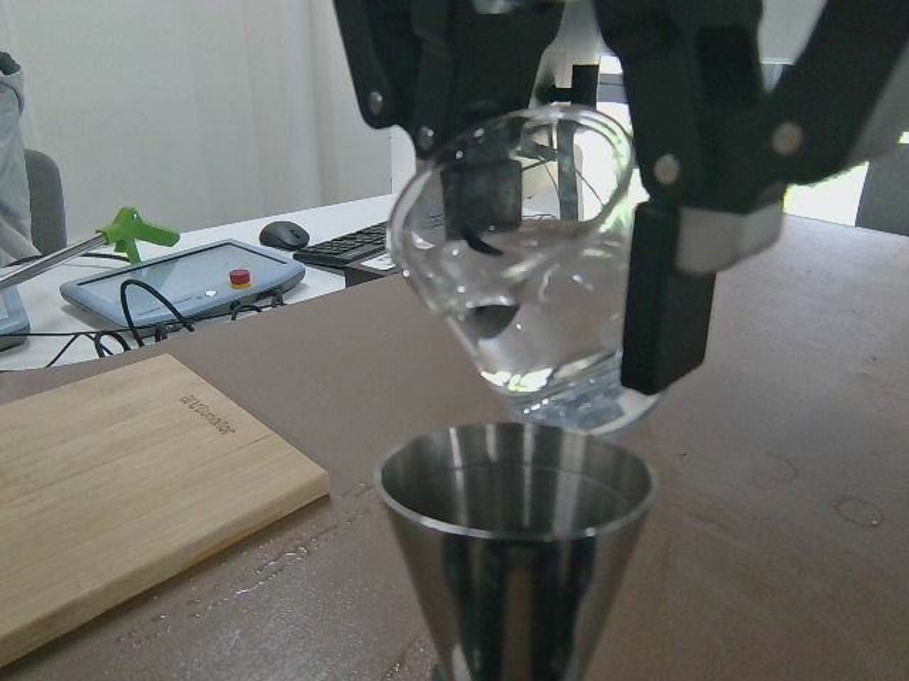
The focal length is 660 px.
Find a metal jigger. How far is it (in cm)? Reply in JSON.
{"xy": [516, 517], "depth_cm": 13.3}
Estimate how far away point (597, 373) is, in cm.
14.2
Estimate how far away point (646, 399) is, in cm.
14.4
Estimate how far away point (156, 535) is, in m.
0.371
